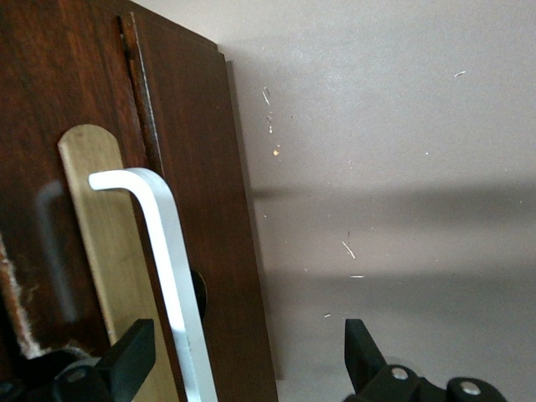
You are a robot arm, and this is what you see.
**Work out how much the end effector should move sideways and vertically to point at the handle @ column 172, row 277. (in mm)**
31 millimetres to the left and 34 millimetres up.

